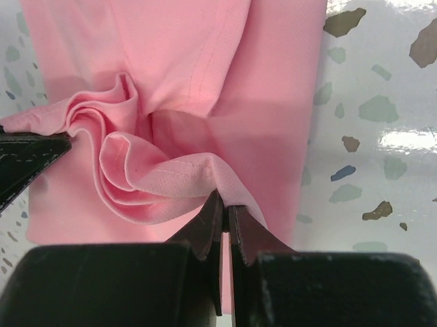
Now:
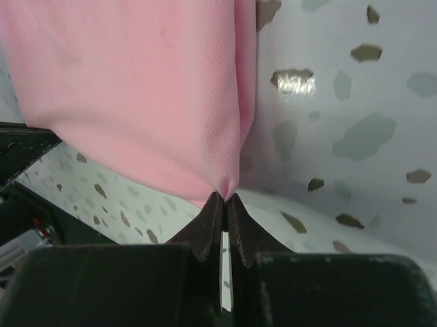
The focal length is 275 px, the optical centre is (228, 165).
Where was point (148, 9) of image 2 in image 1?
hidden
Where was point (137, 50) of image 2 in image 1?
hidden
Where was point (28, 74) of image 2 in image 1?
hidden
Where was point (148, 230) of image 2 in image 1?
out of view
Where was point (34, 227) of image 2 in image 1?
out of view
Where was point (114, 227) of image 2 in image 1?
out of view
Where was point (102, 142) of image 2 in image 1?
hidden
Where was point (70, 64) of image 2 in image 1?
hidden
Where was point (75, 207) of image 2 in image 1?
out of view
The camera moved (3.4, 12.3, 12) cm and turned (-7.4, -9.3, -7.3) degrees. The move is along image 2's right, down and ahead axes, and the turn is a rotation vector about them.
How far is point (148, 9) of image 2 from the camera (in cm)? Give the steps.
Same point in image 1: hidden, so can't triangulate
Estimated depth ≈ 13.4 cm
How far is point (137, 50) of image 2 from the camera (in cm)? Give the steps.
Same point in image 1: hidden, so can't triangulate
Estimated depth ≈ 14.9 cm
